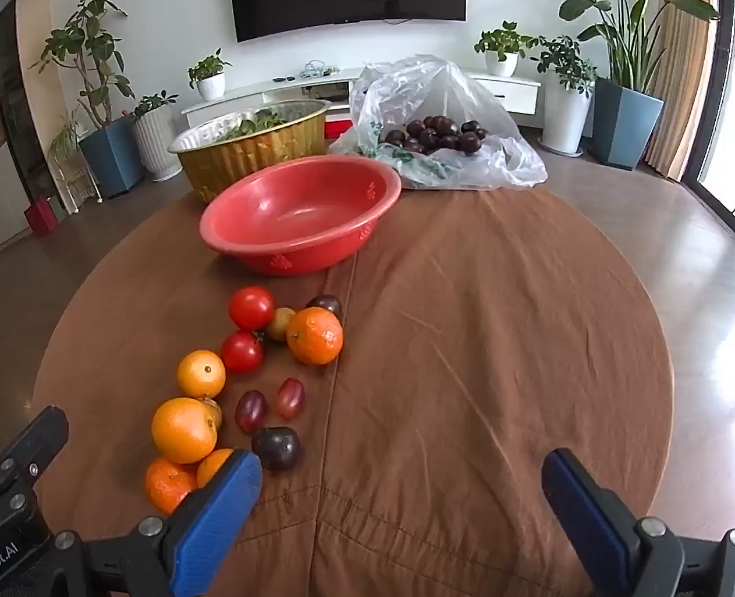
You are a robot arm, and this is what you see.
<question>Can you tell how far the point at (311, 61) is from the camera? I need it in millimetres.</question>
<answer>1845mm</answer>
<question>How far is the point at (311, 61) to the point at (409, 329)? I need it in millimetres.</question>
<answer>2219mm</answer>
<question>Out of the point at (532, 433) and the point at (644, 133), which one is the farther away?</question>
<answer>the point at (644, 133)</answer>
